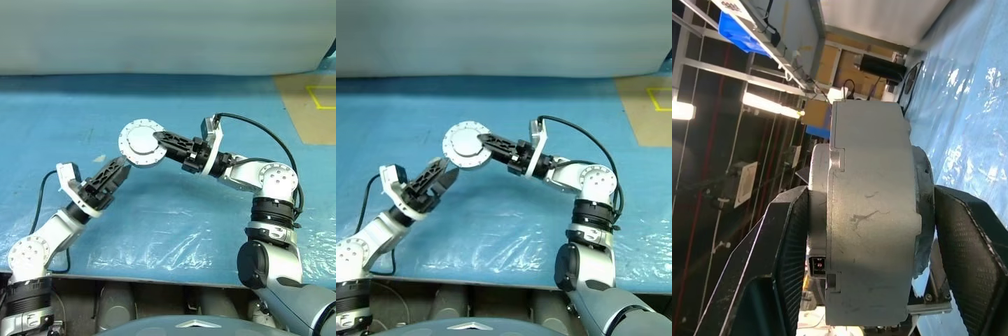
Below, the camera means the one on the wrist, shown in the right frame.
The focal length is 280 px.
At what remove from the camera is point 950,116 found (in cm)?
50.2

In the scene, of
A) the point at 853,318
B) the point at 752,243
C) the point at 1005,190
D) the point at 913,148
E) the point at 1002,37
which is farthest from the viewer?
the point at 1002,37

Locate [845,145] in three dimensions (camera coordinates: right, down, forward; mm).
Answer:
(2, -7, 92)

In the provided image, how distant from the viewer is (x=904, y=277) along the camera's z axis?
0.082 m

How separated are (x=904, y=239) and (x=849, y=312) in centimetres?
3.2

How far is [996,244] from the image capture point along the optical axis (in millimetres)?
65

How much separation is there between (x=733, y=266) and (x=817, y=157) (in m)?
0.050

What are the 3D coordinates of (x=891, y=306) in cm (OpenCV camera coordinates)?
(1.6, 4.4, 8.7)

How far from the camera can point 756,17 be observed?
0.499m

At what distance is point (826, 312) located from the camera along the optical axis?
89 mm

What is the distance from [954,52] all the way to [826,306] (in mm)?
649

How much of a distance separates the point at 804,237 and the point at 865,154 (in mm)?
33

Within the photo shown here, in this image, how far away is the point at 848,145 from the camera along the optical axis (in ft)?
0.303

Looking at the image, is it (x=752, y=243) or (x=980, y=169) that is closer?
(x=752, y=243)

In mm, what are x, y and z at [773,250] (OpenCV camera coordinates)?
(-16, 20, 66)

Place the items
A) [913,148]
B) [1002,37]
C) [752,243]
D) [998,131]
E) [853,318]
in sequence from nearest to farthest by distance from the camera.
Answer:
[752,243]
[853,318]
[913,148]
[998,131]
[1002,37]

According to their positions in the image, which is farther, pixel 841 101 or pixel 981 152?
pixel 981 152

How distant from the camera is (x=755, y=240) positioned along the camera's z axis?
6.9 centimetres

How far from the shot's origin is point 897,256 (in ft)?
0.264

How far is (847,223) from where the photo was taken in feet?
0.267

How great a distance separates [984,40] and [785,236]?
518 mm

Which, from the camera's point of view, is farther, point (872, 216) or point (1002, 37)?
point (1002, 37)

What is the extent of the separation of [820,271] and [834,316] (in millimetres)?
15
